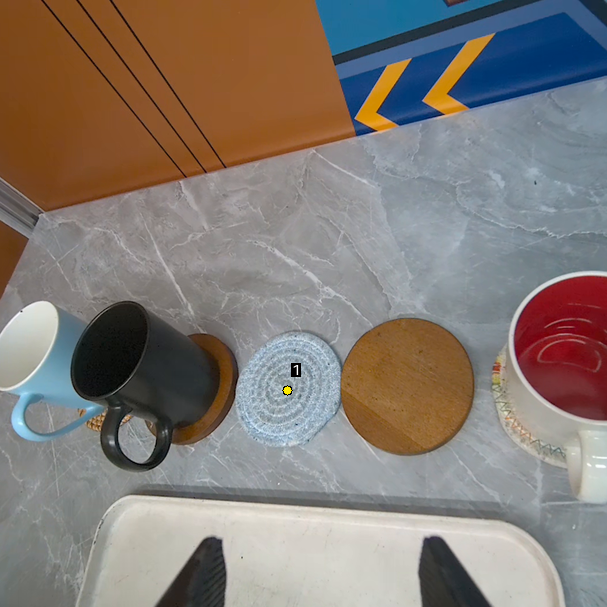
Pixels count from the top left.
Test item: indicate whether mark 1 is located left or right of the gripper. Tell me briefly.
Confirmed: left.
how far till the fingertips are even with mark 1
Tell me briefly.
About 0.238 meters along the axis.
